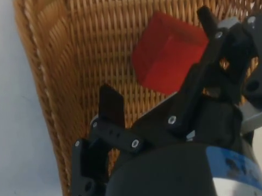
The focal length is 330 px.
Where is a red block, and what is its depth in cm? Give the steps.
Pixel: (168, 60)
Endpoints: (148, 88), (184, 21)
Size in pixels = sqrt((184 - 148)^2 + (88 - 21)^2) = 76 px
Physical size ≈ 6.4 cm
Depth = focal length * physical size / size in pixels = 330 * 6.4 / 76 = 27.8 cm
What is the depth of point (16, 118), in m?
0.364
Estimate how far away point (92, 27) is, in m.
0.288
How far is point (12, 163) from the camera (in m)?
0.410
